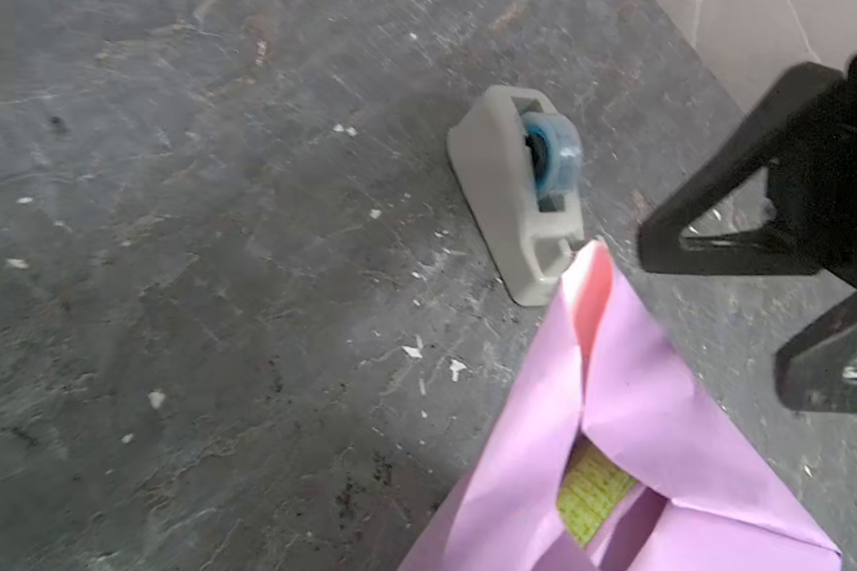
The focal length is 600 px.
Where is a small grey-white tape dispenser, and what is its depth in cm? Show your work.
Location: (519, 192)
Edges: (474, 215), (580, 167)
Span in pixels = √((580 − 474)² + (215 − 167)²) = 116 px
Real span ≈ 6.7 cm
Distance from the camera = focal length × real span ÷ span in pixels = 600 × 6.7 ÷ 116 = 34.7 cm
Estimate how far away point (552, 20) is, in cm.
51.9
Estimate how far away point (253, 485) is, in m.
0.230
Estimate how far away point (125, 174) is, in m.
0.259
